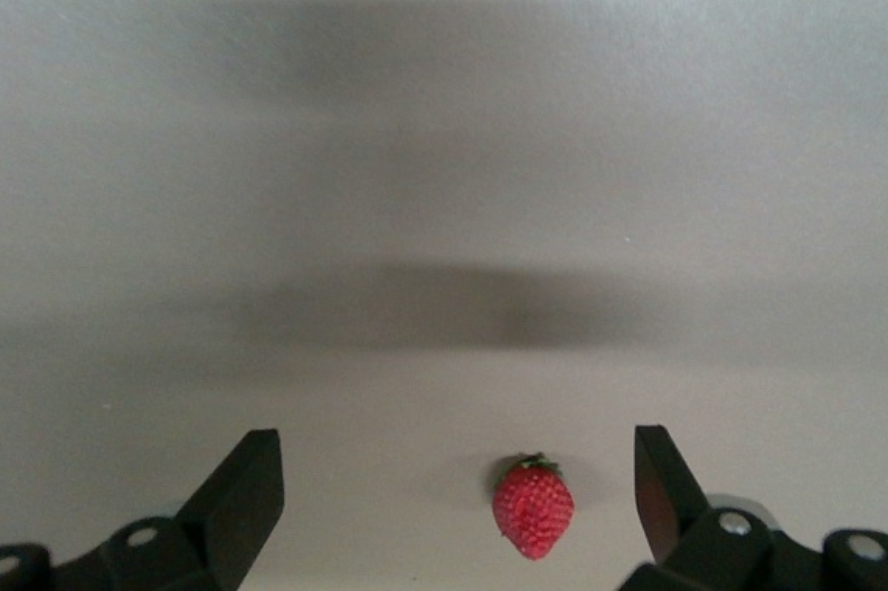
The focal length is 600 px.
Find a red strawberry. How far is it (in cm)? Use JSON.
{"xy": [531, 501], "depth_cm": 22.8}
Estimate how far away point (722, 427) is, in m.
0.242
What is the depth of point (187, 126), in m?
0.200
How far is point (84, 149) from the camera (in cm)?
20.3
